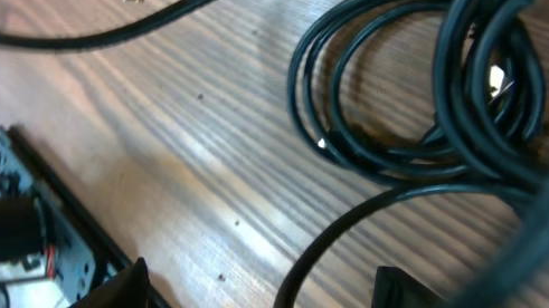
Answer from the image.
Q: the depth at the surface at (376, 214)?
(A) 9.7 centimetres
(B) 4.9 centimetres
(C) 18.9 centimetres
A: (C)
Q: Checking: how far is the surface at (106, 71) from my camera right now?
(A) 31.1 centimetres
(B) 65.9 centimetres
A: (A)
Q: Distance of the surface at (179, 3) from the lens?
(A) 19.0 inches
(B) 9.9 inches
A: (B)
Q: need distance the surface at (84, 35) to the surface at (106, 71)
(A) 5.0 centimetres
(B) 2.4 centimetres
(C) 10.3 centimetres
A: (A)
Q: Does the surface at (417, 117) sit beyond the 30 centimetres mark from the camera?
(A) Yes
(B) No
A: (B)
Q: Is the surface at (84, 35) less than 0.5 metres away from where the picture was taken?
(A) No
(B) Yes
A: (B)
